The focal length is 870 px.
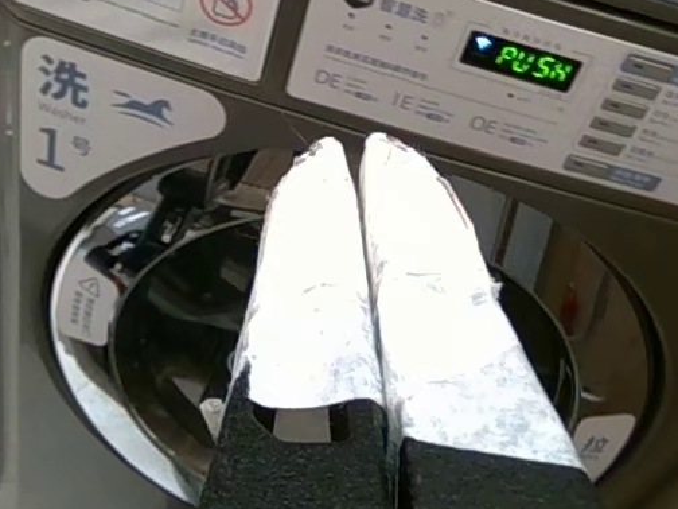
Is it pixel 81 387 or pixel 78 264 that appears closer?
pixel 78 264

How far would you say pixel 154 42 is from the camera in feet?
1.813

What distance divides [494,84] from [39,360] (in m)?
0.528

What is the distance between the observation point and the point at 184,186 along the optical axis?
0.643 m

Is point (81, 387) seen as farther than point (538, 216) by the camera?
Yes

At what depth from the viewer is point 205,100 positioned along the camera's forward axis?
0.579 metres

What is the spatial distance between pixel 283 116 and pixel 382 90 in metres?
0.071

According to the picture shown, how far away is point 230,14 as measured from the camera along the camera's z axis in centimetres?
52.7

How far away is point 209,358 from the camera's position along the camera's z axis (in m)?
0.794

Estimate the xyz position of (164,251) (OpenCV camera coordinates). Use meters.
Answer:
(-0.141, -0.004, 0.698)

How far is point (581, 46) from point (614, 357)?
309mm

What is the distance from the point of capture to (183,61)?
558mm

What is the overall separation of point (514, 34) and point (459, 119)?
6.9 cm

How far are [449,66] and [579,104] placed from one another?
0.272 feet

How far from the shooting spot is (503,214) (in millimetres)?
619

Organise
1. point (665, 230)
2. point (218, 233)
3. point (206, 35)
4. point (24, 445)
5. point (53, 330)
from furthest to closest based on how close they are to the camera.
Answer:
1. point (24, 445)
2. point (53, 330)
3. point (218, 233)
4. point (665, 230)
5. point (206, 35)

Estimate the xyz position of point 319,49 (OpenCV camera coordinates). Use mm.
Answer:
(-12, -128, 536)

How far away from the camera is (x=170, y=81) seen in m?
0.573

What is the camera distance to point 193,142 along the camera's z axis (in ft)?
1.992

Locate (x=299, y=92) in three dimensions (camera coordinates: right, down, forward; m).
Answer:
(-0.026, -0.106, 0.561)

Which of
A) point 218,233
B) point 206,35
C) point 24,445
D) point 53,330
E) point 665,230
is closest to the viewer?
point 206,35

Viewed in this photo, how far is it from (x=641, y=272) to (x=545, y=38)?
219mm
